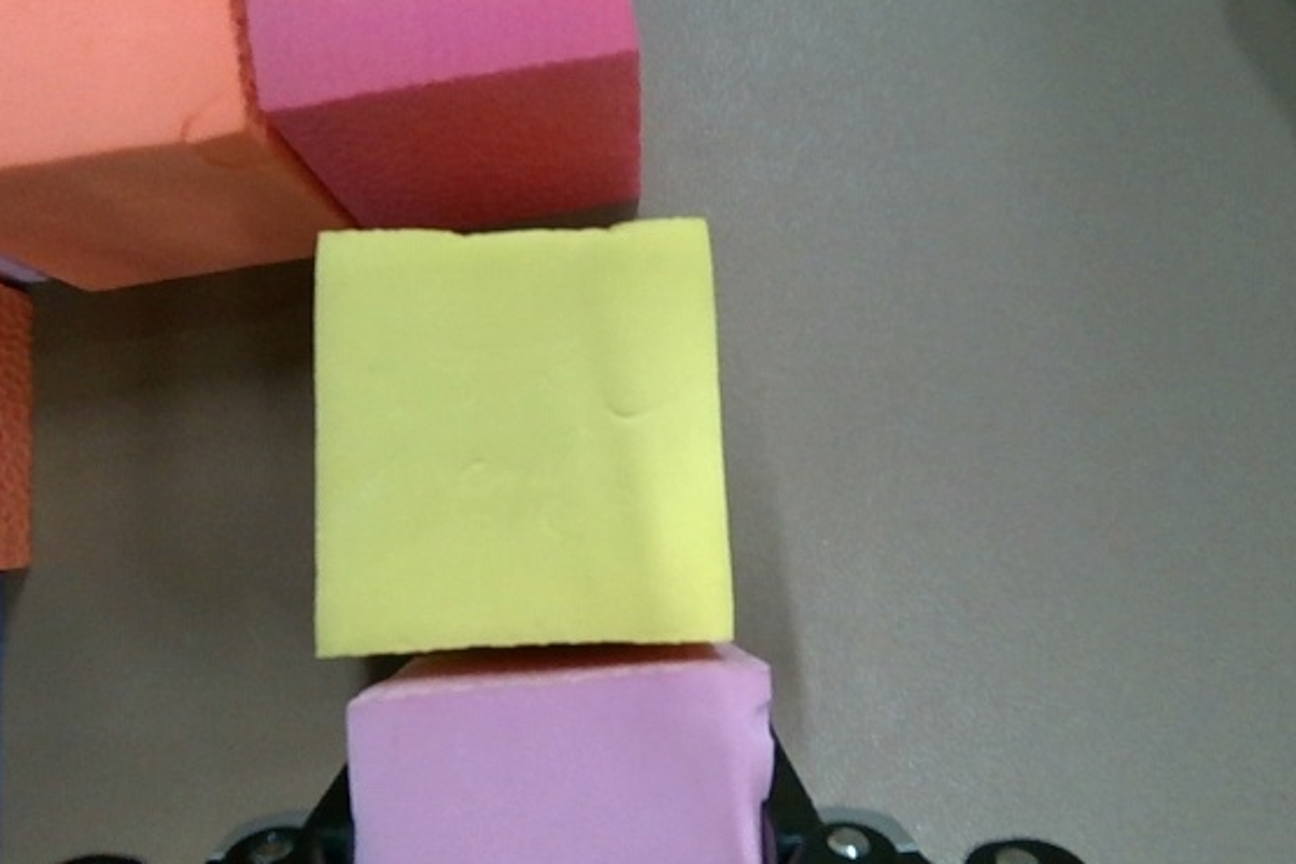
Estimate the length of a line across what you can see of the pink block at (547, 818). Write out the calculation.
Real size ≈ 5.4 cm
Edges: (356, 823), (762, 814)
Apparent size = √((762 - 356)² + (823 - 814)²) = 406 px
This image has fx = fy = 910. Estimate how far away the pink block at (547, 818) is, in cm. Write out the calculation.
Depth = focal length × real size / apparent size = 910 × 5.4 / 406 = 12.1 cm
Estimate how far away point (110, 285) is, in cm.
19.4
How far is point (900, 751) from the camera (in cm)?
18.2
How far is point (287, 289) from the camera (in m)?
0.20
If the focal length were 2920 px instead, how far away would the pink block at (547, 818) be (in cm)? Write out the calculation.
Depth = focal length × real size / apparent size = 2920 × 5.4 / 406 = 38.8 cm
